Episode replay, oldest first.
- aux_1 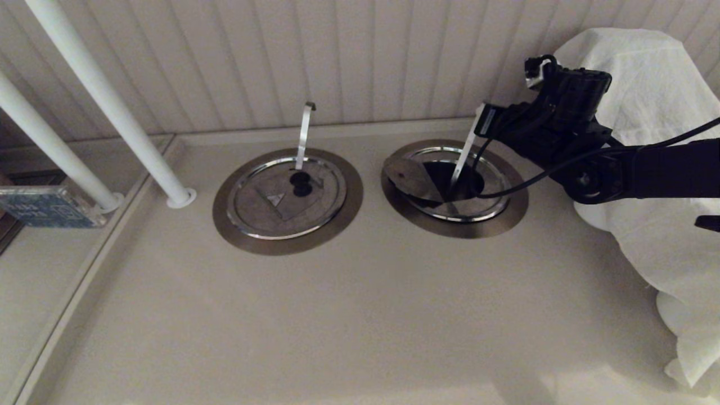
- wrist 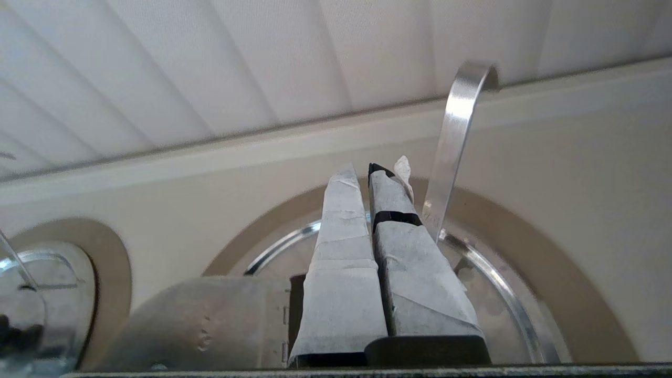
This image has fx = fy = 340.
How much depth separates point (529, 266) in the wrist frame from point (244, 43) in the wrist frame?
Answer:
About 4 centimeters further away.
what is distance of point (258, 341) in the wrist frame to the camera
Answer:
Maybe 23 centimeters.
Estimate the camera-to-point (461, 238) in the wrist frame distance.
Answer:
I'd say 25 centimeters.
